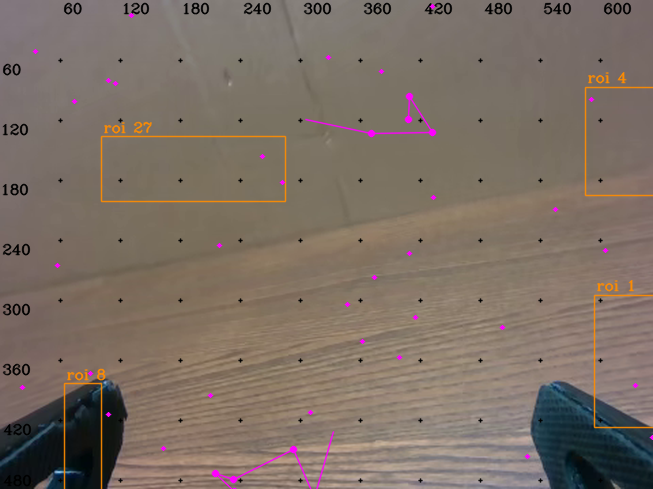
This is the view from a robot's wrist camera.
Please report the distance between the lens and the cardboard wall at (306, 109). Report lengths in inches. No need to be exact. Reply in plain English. Close to 23 in.
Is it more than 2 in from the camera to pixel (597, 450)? Yep.
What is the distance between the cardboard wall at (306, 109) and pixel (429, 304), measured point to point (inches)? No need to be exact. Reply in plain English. roughly 12 in
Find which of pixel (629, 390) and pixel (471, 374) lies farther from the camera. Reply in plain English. That would be pixel (471, 374).
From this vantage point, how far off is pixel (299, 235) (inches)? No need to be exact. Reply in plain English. About 26 in from the camera.
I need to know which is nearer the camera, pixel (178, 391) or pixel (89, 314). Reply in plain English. Pixel (178, 391).
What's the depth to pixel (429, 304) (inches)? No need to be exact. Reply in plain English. Somewhere near 17 in.
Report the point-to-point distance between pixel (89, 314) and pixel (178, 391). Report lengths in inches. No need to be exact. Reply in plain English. Close to 12 in.
